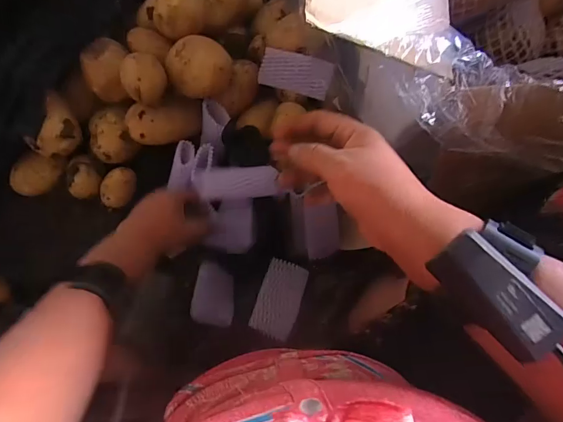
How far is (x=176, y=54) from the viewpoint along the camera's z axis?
518mm

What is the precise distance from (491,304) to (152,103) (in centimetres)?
46.4

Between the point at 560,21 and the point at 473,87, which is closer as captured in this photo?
the point at 473,87

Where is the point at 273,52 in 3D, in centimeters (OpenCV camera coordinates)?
(-1.3, -22.8, 55.3)

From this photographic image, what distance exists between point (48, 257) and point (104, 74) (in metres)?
0.304

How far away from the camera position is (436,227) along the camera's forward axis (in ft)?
0.832

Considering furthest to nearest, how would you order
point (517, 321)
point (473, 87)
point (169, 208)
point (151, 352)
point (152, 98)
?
point (152, 98)
point (169, 208)
point (151, 352)
point (473, 87)
point (517, 321)

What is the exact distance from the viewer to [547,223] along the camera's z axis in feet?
0.983

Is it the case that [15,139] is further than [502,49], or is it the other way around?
[15,139]

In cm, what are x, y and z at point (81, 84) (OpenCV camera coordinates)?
(-30.3, -19.1, 56.4)

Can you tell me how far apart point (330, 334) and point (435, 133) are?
0.350 metres

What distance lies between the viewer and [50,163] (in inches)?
21.99

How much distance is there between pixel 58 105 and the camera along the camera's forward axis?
0.542 metres

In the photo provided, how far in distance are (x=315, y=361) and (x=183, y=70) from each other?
0.404 meters

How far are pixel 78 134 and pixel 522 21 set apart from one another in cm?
59.3

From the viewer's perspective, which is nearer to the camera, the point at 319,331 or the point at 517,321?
the point at 517,321

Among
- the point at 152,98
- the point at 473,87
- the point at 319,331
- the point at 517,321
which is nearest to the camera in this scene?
the point at 517,321

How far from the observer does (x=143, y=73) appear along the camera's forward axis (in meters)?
0.481

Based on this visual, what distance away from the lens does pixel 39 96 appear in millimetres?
515

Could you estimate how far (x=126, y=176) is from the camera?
1.925 feet

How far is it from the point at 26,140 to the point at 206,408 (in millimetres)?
470

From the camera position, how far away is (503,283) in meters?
0.206

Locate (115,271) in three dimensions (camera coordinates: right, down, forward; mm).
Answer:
(-158, 57, 356)
